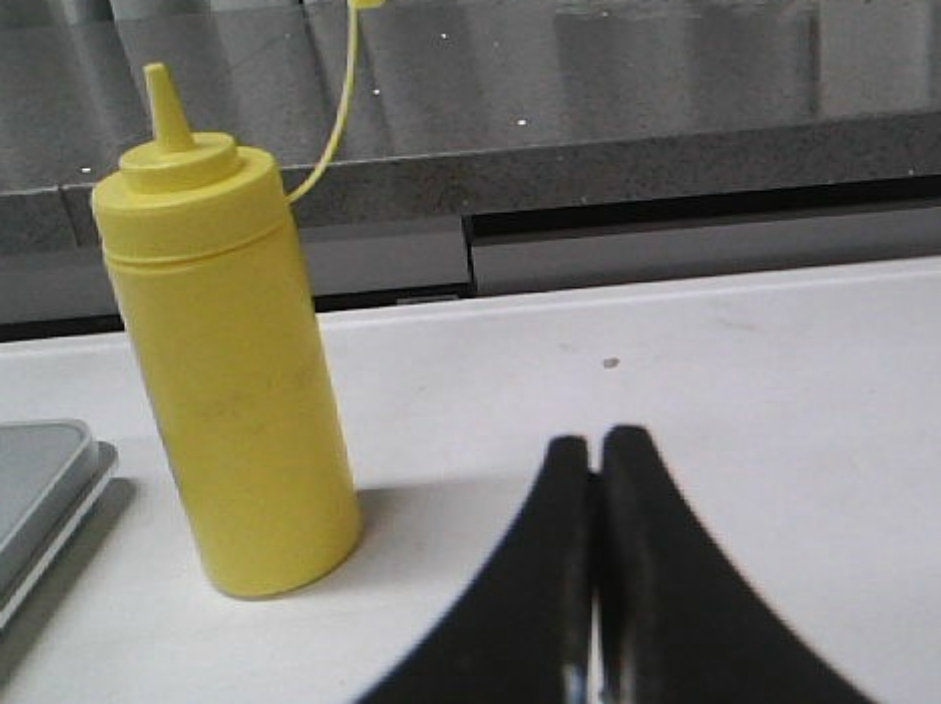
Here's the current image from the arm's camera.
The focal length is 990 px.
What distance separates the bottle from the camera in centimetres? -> 33.0 cm.
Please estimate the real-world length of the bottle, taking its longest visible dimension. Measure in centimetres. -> 20.3 cm.
